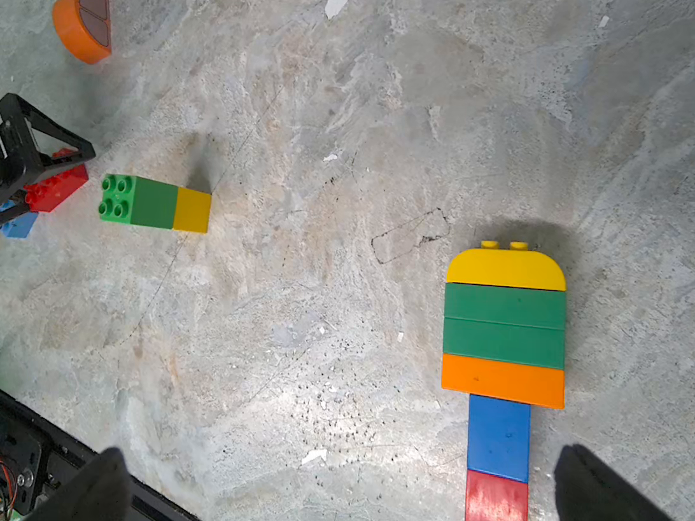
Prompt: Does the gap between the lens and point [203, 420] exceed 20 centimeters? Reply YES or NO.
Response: YES.

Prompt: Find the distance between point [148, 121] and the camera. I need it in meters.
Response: Roughly 0.392 meters.

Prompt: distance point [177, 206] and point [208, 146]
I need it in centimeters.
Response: Roughly 6.6 centimeters.

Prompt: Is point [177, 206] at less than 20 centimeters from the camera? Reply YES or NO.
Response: NO.

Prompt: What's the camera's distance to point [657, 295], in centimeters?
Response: Roughly 24.9 centimeters.

